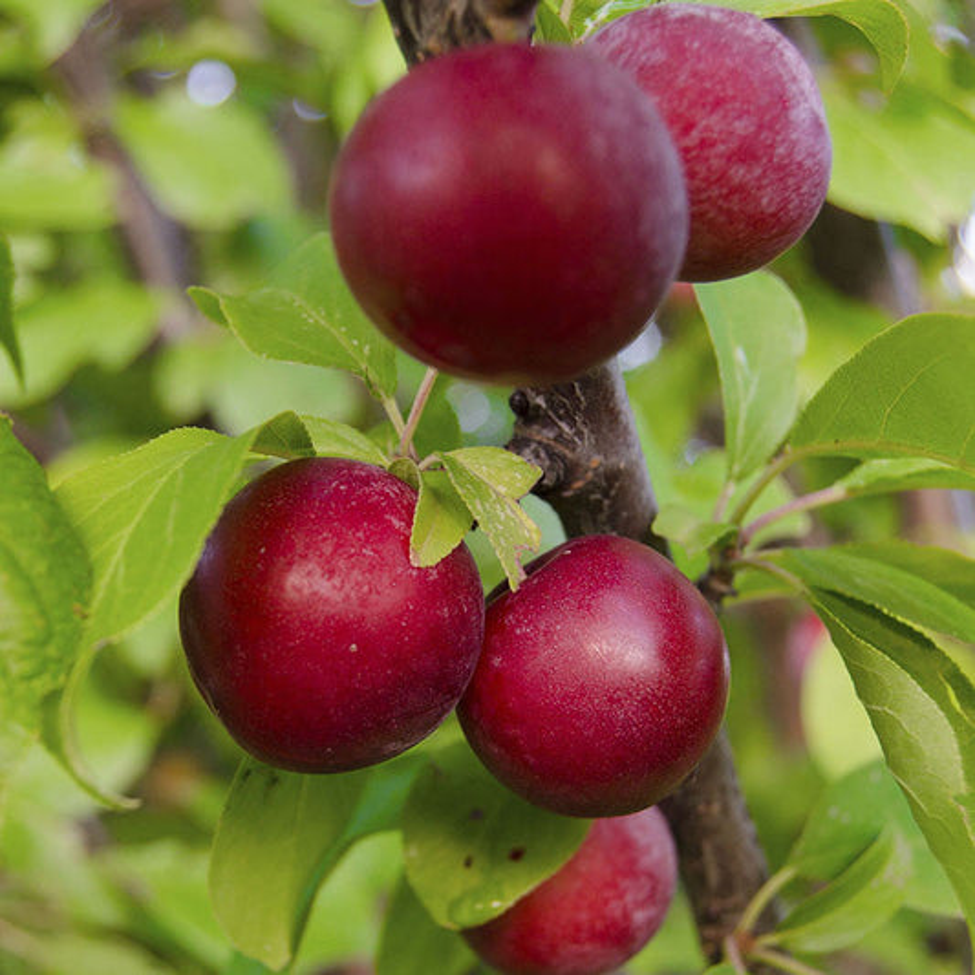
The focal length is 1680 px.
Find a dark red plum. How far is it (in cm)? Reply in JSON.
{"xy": [511, 213], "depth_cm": 21.7}
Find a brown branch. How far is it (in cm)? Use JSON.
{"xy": [624, 503], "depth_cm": 31.9}
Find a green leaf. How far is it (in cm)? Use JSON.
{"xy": [149, 520], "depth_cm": 25.6}
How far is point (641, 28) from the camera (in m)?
0.262
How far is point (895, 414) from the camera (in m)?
0.303
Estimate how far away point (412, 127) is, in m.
0.222
